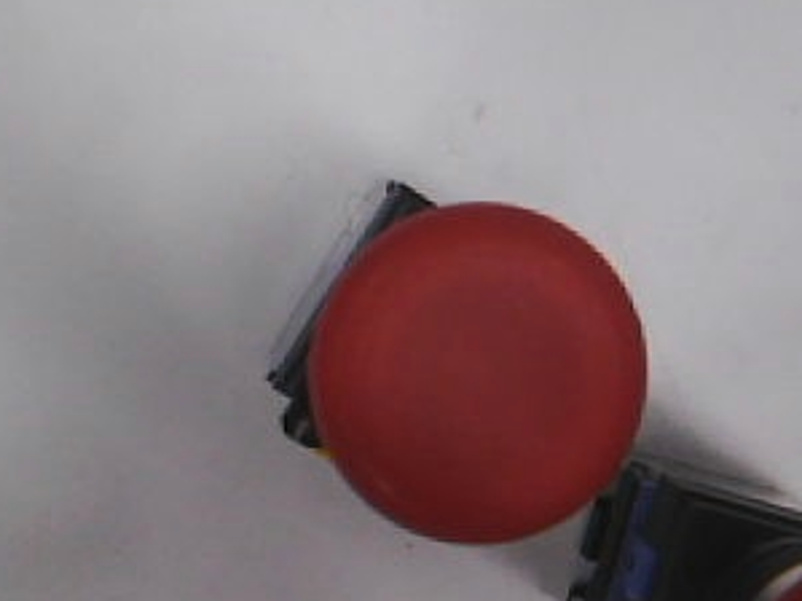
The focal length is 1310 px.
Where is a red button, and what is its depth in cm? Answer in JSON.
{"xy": [481, 339], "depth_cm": 14.7}
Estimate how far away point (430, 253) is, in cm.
14.6
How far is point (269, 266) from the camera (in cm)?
21.7
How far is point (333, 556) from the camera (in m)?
0.22
